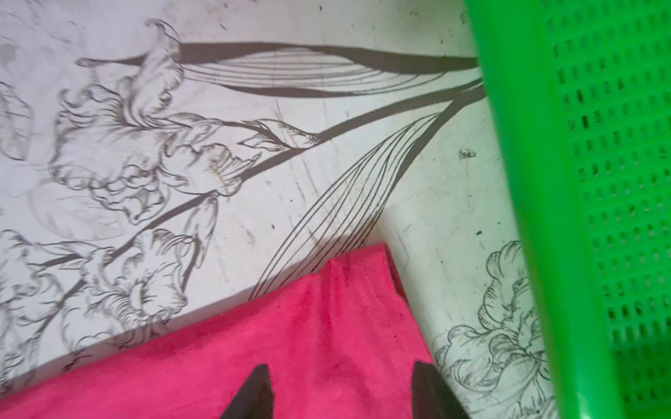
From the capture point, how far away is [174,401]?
206 millimetres

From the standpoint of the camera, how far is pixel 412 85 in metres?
0.176

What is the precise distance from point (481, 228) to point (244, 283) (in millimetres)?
131

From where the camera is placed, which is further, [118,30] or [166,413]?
[166,413]

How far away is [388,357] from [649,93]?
17.9 centimetres

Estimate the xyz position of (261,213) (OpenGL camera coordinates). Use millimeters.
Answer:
(-40, -2, -190)

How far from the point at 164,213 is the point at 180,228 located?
11 millimetres

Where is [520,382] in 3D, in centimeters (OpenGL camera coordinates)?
(10.2, -8.8, -19.4)

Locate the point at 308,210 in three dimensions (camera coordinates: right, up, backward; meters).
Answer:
(-0.014, 0.000, -0.188)

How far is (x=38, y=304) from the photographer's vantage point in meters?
0.204

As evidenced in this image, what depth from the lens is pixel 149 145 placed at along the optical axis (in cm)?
18.8

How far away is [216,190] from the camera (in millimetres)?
189

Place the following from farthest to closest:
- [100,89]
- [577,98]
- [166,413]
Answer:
[166,413] > [100,89] > [577,98]

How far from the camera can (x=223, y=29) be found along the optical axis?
0.583ft

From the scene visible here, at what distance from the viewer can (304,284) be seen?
0.192m

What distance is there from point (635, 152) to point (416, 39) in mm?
120

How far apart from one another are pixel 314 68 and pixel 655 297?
207 millimetres

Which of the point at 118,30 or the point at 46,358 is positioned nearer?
the point at 118,30

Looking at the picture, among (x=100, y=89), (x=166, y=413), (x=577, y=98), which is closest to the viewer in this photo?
(x=577, y=98)

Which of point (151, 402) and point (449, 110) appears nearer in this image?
point (449, 110)

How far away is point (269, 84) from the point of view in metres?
0.180

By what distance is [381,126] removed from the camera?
18.0 centimetres

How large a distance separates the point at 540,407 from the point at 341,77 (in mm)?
199
